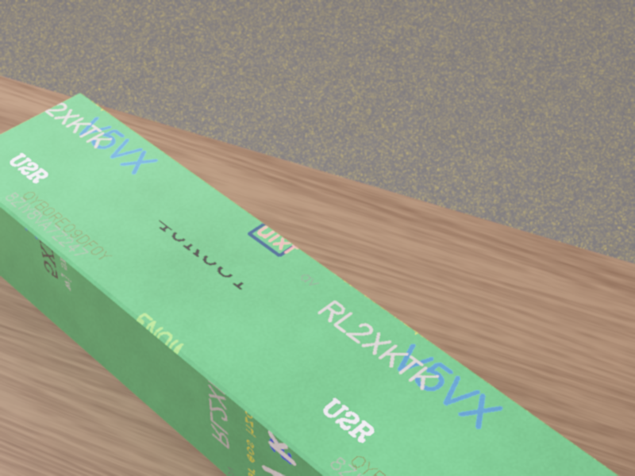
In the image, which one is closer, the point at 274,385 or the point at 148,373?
the point at 274,385

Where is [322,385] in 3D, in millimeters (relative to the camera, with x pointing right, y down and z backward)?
(1, 36, -302)

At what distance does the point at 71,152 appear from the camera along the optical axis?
36.6 cm

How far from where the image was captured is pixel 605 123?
1.759 metres

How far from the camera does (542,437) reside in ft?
0.956

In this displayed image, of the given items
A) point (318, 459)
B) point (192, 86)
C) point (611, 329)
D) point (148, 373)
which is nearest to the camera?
point (318, 459)

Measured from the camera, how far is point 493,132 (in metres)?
1.740

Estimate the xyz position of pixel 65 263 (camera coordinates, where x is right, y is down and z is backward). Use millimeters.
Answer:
(-68, 7, -335)

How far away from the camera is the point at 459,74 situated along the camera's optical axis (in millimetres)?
1840

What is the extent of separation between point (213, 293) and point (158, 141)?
0.383ft

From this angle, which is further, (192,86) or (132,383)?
(192,86)

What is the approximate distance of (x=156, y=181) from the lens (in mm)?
357

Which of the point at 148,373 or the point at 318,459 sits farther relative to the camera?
the point at 148,373

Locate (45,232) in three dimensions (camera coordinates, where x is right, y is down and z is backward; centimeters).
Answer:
(-7.4, -0.1, -34.1)

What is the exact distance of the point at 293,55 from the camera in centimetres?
187.2

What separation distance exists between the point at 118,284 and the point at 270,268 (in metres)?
0.040

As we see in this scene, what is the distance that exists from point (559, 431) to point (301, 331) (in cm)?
7.9

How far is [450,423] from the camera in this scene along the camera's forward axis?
294 mm

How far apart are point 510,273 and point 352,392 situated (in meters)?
0.100

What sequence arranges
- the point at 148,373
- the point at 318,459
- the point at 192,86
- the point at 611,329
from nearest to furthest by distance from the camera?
the point at 318,459
the point at 148,373
the point at 611,329
the point at 192,86

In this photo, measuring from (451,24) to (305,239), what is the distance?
5.232 feet

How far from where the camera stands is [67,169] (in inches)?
14.18
